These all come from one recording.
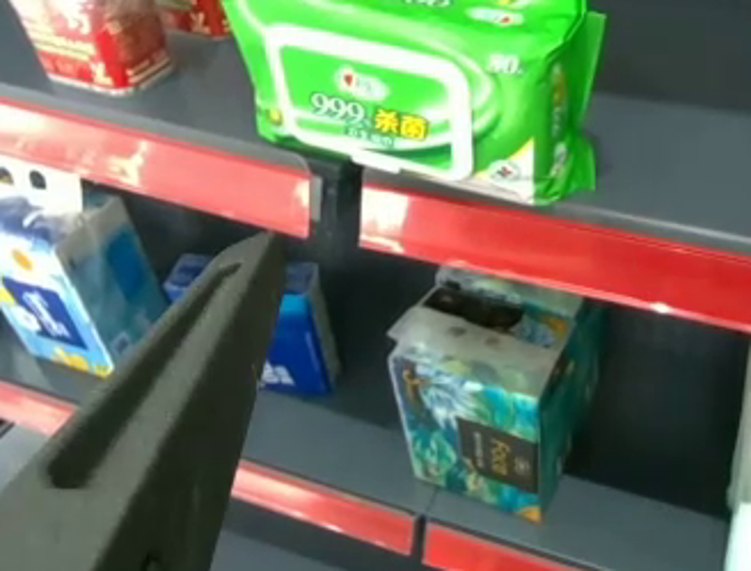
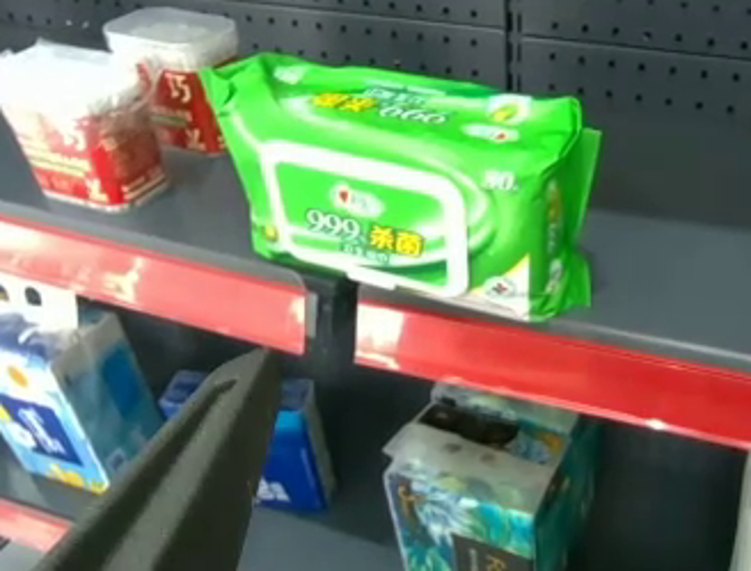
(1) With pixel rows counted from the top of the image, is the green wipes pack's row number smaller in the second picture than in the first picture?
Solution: No.
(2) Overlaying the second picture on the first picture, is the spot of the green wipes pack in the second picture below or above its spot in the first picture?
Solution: Below.
